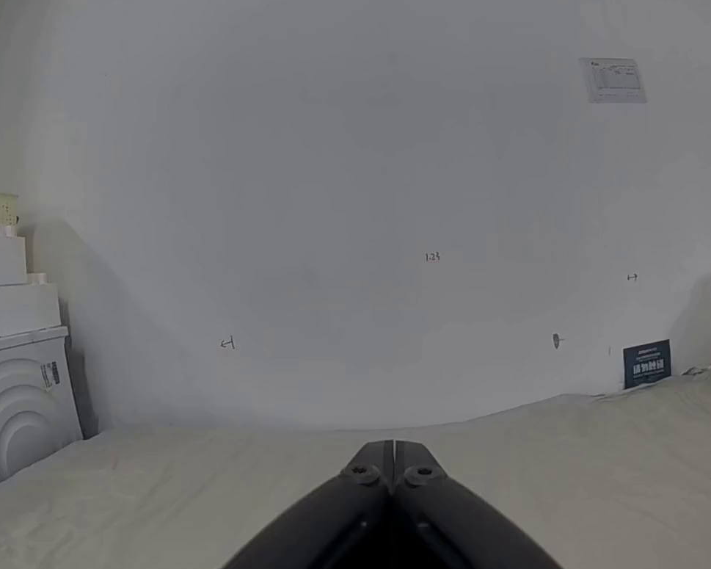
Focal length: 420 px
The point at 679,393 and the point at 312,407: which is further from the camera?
point at 312,407
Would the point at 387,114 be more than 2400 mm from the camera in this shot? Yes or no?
no
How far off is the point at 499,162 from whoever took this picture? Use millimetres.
1125
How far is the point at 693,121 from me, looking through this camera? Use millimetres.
1016
